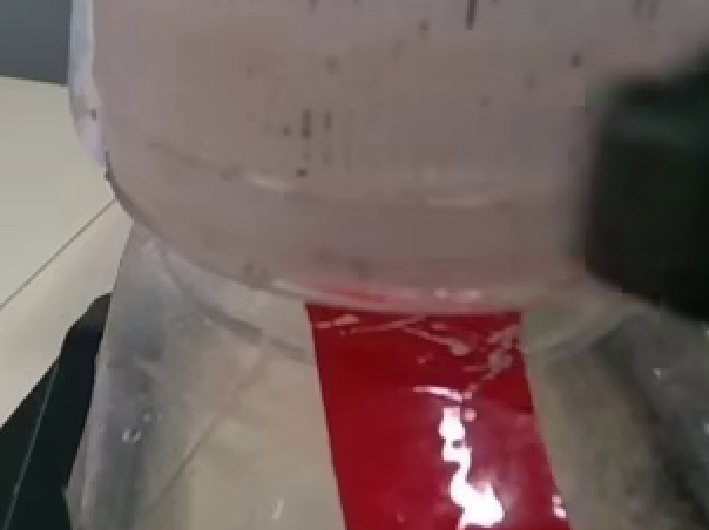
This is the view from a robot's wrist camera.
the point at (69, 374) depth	7 centimetres
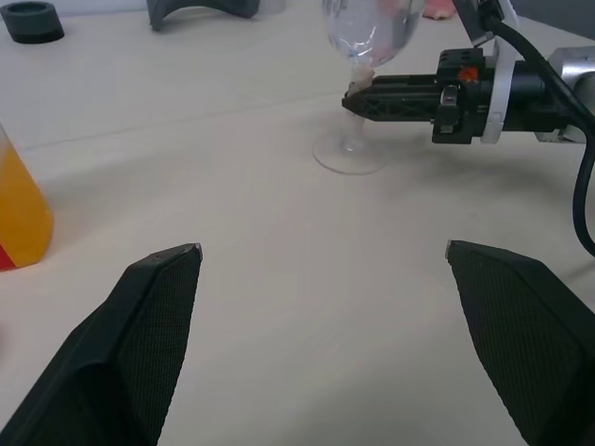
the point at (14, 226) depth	21 centimetres
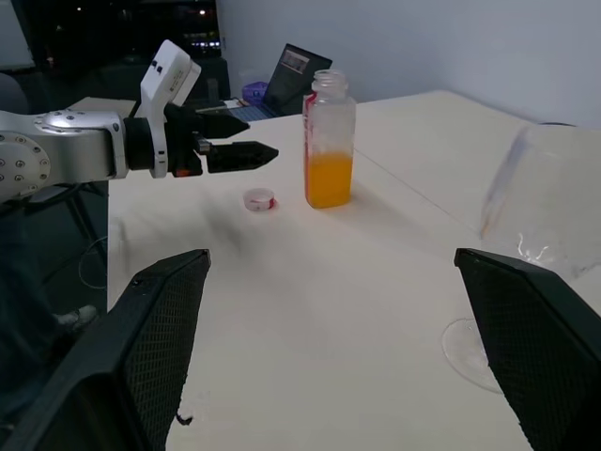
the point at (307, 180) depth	45 centimetres
